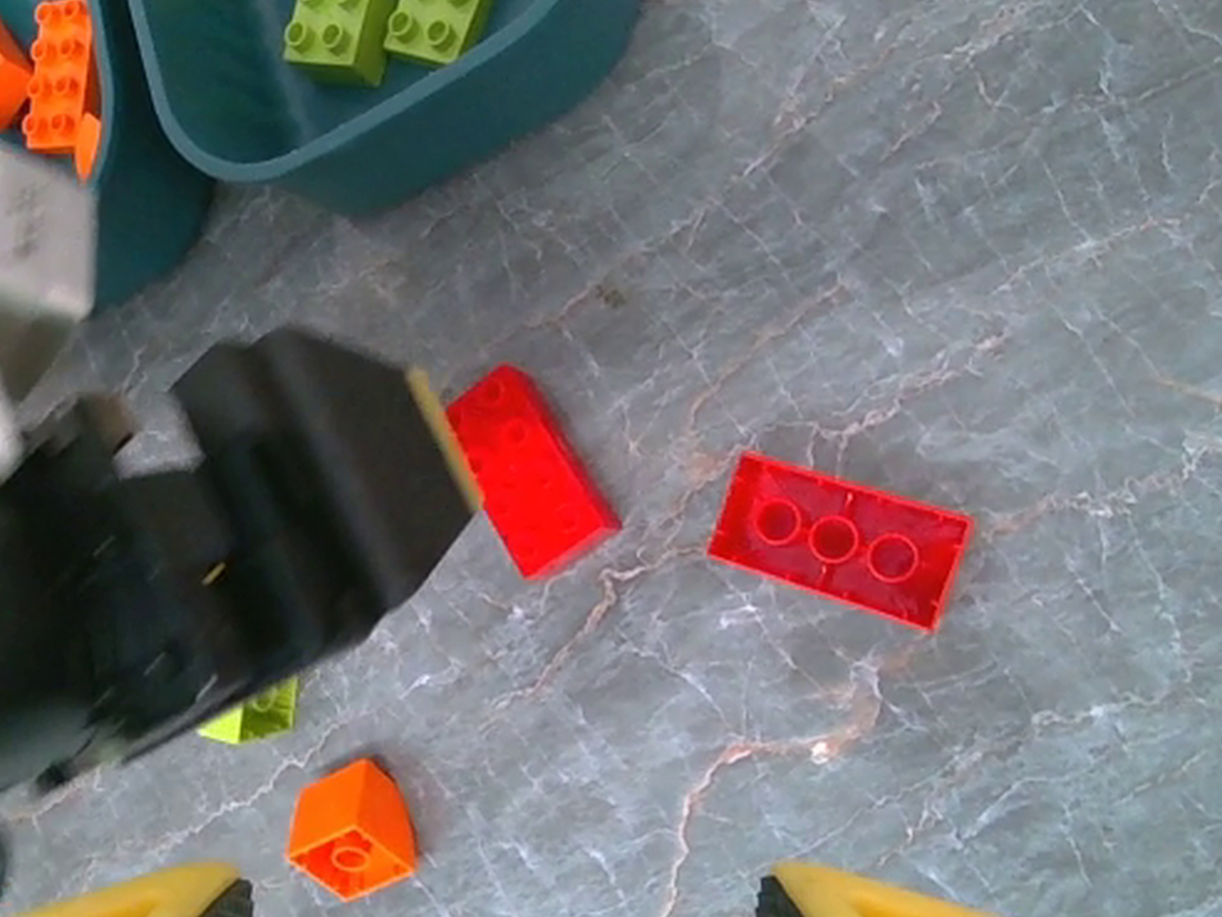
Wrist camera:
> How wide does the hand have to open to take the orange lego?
Approximately 4.3 centimeters
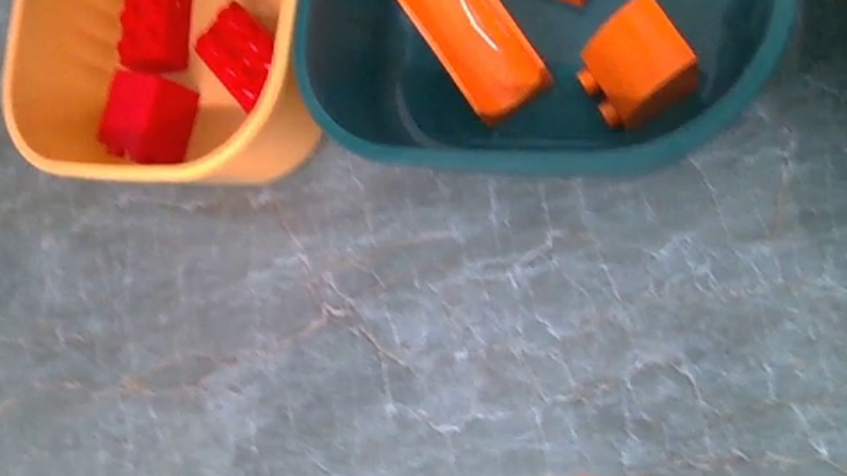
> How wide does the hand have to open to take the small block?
Approximately 3.3 centimeters
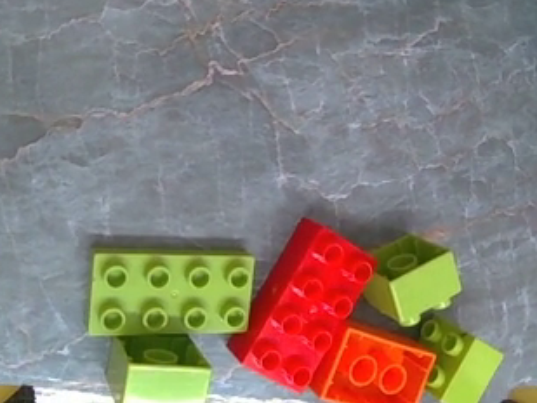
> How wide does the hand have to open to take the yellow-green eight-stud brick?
Approximately 3.2 centimeters
